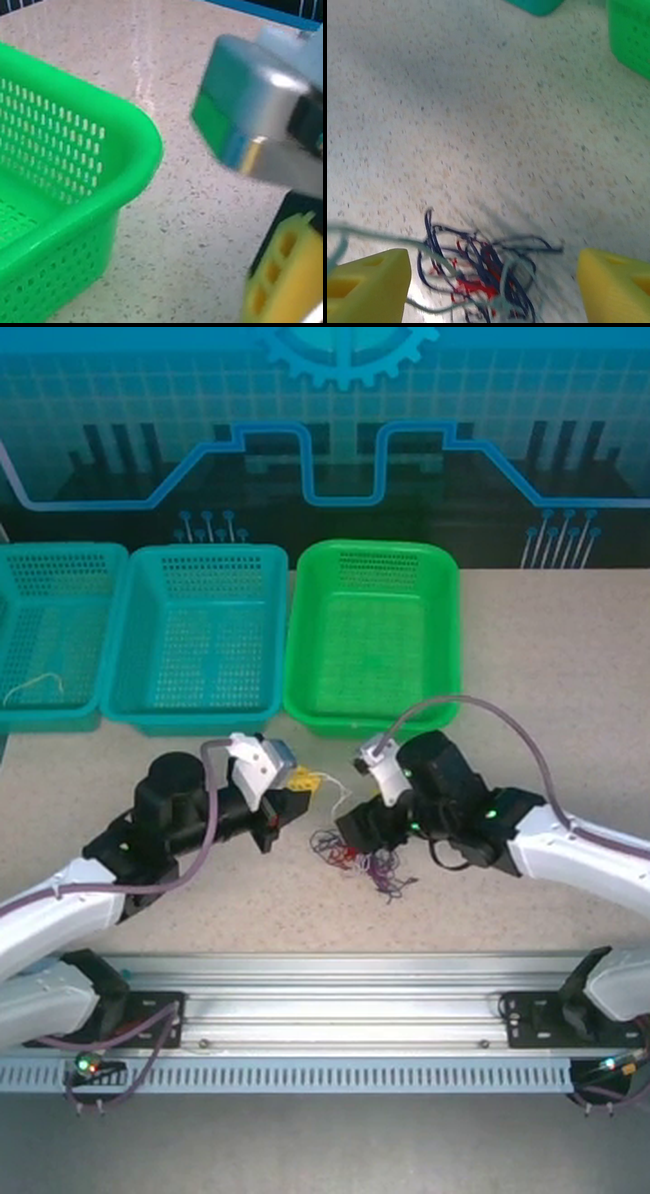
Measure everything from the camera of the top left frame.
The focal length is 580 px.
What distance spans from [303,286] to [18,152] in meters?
0.29

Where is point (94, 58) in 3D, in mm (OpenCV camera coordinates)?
(-68, -107, 636)

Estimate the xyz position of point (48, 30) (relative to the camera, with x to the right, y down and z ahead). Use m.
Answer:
(-0.126, -0.148, 0.696)

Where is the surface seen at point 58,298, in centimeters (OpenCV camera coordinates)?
(-5.8, 7.8, 33.5)

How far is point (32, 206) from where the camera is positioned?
42.8 centimetres

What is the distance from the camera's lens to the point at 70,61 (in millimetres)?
629

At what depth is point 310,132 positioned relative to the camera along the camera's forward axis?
0.370 ft

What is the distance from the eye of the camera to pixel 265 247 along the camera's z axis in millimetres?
206

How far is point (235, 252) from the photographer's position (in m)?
0.39

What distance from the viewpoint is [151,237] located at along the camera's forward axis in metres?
0.41

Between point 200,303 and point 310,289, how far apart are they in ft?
0.59

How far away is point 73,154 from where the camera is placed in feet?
1.29

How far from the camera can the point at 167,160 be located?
48.5cm

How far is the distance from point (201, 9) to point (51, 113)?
0.41 metres

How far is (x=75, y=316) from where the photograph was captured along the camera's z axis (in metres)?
0.35
